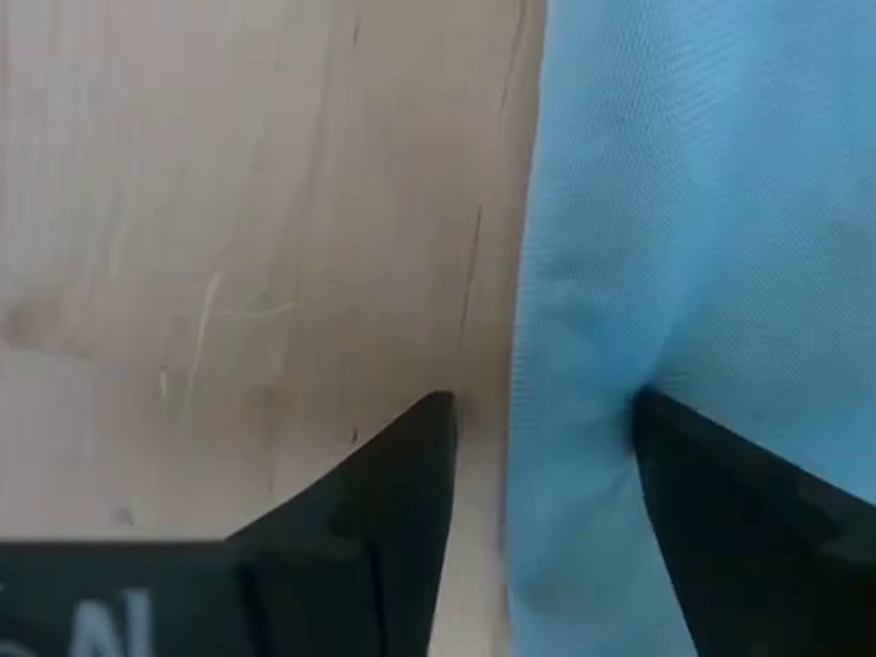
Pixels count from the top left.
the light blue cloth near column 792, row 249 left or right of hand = right
